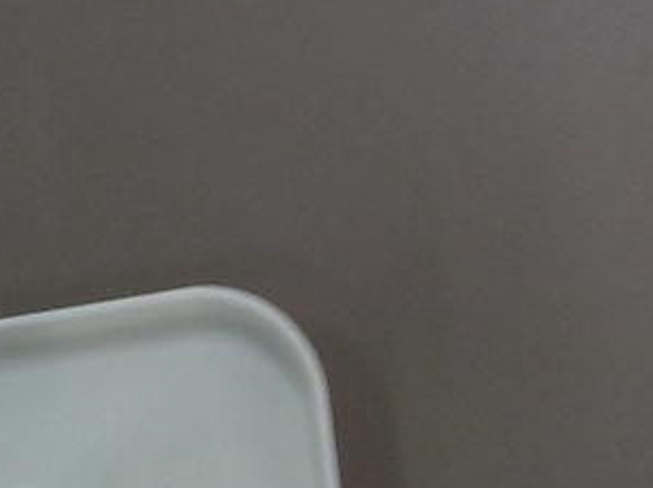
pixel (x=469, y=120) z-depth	282 millimeters
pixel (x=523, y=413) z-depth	270 millimeters
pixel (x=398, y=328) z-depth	277 millimeters
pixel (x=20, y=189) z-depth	297 millimeters
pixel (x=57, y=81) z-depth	299 millimeters
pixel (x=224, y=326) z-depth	281 millimeters
